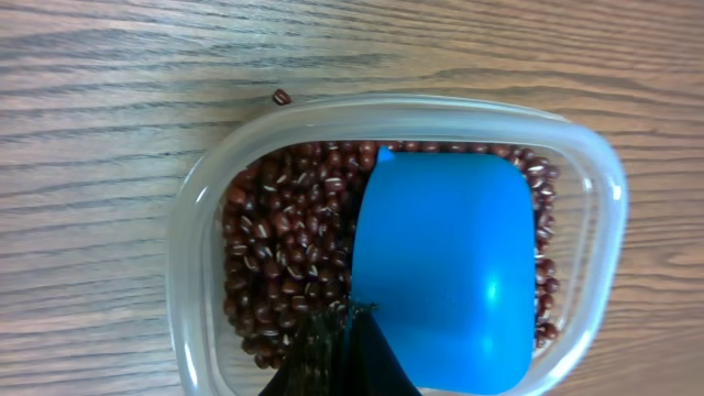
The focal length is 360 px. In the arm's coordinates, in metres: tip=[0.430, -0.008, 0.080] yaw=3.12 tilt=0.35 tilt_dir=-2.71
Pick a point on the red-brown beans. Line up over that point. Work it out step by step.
Red-brown beans: at (285, 264)
Going straight down, the gripper lands at: (316, 263)
Error right in the image: about -0.011 m
Error up in the image: about 0.001 m
Image right, in the arm's axes = (cos(yaw), sin(yaw)) = (cos(3.12), sin(3.12)) = (-1.000, 0.022)
Image up, in the arm's axes = (-sin(yaw), cos(yaw)) = (-0.022, -1.000)
Move = error right * image right + error up * image up = -0.011 * (-1.000, 0.022) + 0.001 * (-0.022, -1.000) = (0.011, -0.001) m
New position = tip + move = (0.430, -0.008) + (0.011, -0.001) = (0.441, -0.009) m
Distance to move = sqrt(0.011^2 + (-0.001)^2) = 0.011 m
Lined up already (within 0.02 m)? 0.011 < 0.02, so yes
